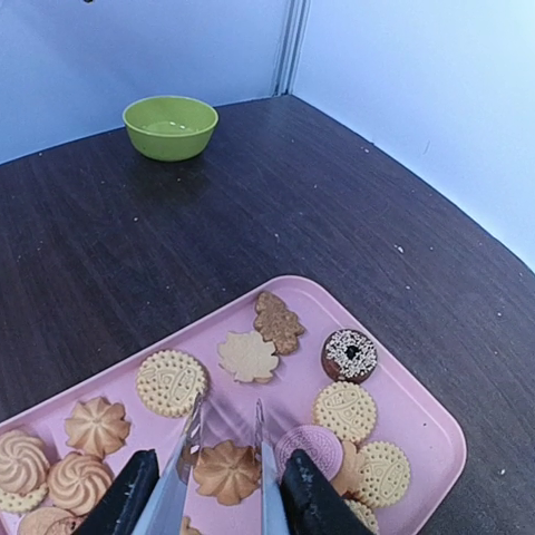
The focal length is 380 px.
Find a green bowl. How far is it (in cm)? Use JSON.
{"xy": [162, 122], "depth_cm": 46.9}
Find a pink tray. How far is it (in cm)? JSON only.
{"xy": [412, 420], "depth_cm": 24.6}
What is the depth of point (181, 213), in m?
0.382
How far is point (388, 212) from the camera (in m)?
0.425
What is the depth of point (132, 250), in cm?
34.1
